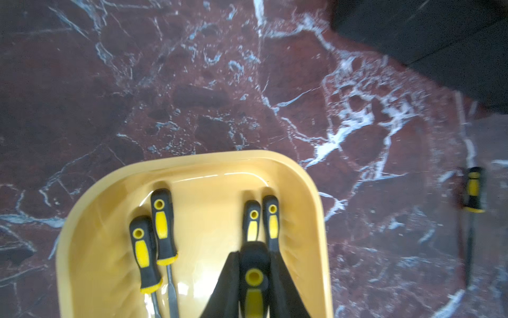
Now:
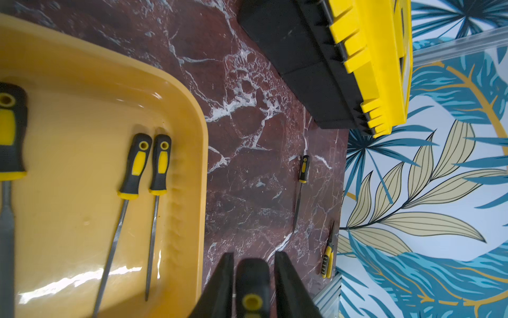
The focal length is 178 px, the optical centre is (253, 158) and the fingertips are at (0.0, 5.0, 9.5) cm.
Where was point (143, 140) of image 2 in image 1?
[253, 209]
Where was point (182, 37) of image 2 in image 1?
[273, 84]
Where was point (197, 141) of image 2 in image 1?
[305, 202]
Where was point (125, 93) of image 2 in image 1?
[230, 167]
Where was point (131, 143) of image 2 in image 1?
[243, 213]
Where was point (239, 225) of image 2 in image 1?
[372, 282]
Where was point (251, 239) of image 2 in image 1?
[393, 300]
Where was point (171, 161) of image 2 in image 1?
[282, 222]
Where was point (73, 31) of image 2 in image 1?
[190, 126]
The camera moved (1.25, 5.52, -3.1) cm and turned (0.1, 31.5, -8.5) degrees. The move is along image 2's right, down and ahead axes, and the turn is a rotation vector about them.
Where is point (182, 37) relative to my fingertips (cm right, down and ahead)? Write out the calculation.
In image 1: (273, 84)
Lens distortion: small, but non-square pixels can throw off triangulation
Depth ≈ 21.3 cm
Right of the camera ≈ -8.6 cm
Down from the camera ≈ -13.6 cm
From the fingertips = (right, down, depth) − fingertips = (-8.6, -13.6, 21.3) − (0.0, 5.0, 9.5) = (-8.6, -18.6, 11.8) cm
Is that point where the fingertips would close? no
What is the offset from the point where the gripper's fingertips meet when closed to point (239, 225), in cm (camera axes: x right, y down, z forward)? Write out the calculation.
In image 1: (372, 282)
Lens distortion: small
Corrected for the turn = (372, 282) rotated by (-0.1, -31.5, 8.5) degrees = (245, 271)
Shift in y = 271 − 225 = 46 px
Pixels from centre = 271 − 158 = 113 px
Depth = (focal length × move down − pixels from centre × move ahead) ÷ shift = (178 × 5.52 − 113 × (-3.1)) ÷ 46 = (982.56 − (-350.3)) ÷ 46 = 1332.86 ÷ 46 = 29.0 cm
Right of the camera ≈ -2.3 cm
Down from the camera ≈ 10.1 cm
From the fingertips = (right, down, depth) − fingertips = (-2.3, 10.1, 29.0) − (0.0, 5.0, 9.5) = (-2.3, 5.1, 19.5) cm
Is that point where the fingertips would close? no
